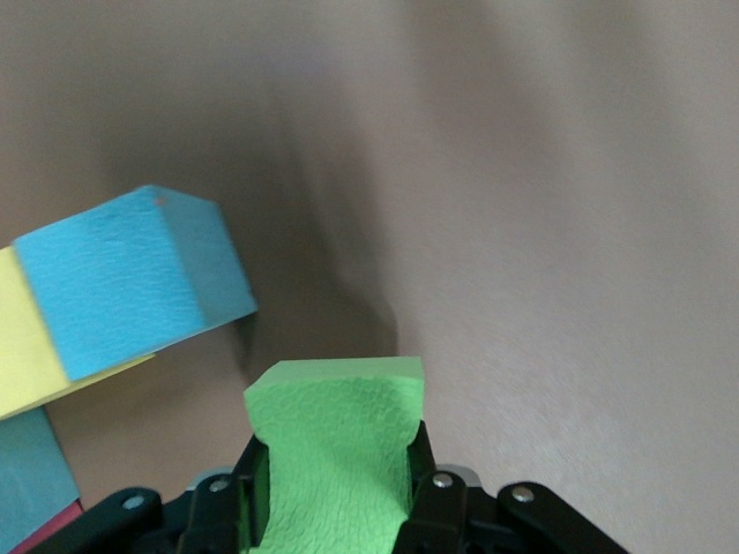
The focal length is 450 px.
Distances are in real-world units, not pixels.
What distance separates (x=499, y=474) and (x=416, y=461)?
0.371ft

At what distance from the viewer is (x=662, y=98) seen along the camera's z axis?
21.2cm

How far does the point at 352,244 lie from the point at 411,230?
0.098 ft

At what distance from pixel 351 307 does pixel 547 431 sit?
4.49 inches

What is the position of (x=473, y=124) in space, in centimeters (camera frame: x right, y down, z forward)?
(5.0, -7.6, 21.8)

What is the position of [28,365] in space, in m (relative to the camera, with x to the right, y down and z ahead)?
(-0.132, 0.033, 0.169)

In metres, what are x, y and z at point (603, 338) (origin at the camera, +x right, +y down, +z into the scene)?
(0.112, 0.029, 0.216)

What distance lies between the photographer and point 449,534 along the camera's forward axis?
88 mm

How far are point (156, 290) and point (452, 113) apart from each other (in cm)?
15.6

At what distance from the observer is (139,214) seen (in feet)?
0.550

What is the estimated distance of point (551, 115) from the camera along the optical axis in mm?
215

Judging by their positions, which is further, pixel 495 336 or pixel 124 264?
pixel 495 336

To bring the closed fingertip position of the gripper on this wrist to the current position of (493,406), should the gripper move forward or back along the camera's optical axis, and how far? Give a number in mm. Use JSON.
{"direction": "forward", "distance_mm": 56}

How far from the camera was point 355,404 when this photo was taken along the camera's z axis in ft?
0.434

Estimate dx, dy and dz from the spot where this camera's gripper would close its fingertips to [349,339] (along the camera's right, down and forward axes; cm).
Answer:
(-0.1, -2.9, 6.0)

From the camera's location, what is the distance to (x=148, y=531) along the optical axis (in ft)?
0.337

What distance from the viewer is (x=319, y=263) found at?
0.224 m

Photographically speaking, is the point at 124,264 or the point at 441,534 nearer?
the point at 441,534

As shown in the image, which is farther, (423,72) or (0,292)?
(423,72)

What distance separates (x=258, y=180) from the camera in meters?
0.225

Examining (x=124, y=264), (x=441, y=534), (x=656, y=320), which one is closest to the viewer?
(x=441, y=534)

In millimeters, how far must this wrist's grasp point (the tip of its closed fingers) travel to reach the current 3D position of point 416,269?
92

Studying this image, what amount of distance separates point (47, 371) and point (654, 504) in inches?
10.88

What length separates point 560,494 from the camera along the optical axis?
219mm

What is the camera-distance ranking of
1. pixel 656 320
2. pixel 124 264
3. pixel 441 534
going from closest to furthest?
pixel 441 534 → pixel 124 264 → pixel 656 320

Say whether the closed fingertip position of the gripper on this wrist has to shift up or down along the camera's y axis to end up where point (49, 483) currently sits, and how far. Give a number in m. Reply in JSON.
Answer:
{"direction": "down", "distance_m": 0.041}

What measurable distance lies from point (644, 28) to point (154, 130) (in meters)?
0.247
